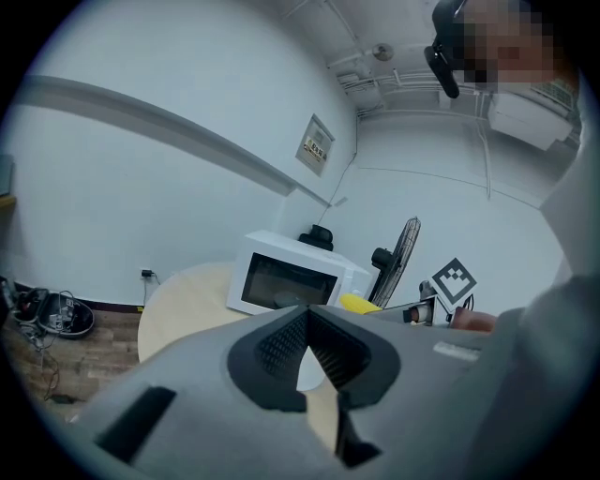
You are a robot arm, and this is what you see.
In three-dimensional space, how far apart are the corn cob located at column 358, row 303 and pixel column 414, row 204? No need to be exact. 1.6m
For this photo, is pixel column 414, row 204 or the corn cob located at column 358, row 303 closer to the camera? the corn cob located at column 358, row 303
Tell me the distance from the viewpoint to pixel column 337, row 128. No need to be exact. 1.5m
